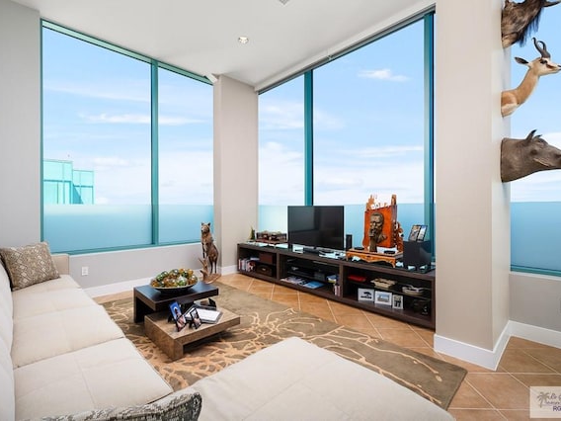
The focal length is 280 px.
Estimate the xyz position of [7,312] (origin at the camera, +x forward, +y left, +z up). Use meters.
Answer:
(1.70, 1.61, -0.60)

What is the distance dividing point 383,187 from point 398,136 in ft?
2.02

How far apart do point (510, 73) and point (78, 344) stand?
3.74 meters

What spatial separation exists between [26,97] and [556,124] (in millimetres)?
5239

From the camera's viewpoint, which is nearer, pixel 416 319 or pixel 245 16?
pixel 416 319

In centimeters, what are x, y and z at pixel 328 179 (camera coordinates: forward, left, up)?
(411, -71, 45)

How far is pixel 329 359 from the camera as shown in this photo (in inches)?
53.2

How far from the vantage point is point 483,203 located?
6.44 feet

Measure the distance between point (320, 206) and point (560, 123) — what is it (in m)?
2.40

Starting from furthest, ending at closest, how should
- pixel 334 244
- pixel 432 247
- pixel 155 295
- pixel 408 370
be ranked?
pixel 334 244, pixel 432 247, pixel 155 295, pixel 408 370

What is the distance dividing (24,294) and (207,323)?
5.08 feet

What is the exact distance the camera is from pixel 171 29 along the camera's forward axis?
348 centimetres

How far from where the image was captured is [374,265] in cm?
292

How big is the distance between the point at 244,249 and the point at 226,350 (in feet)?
8.61

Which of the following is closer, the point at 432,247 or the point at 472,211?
the point at 472,211

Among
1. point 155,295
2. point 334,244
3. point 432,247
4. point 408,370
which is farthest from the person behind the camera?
point 334,244

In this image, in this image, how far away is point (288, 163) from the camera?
473 cm

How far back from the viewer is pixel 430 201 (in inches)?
119

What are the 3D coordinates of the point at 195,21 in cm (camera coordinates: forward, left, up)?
(332, 100, 221)

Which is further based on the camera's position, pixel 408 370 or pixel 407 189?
pixel 407 189

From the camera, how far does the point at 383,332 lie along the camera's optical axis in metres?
2.53

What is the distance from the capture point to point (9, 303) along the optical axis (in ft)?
6.22

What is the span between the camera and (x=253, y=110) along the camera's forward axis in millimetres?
5061
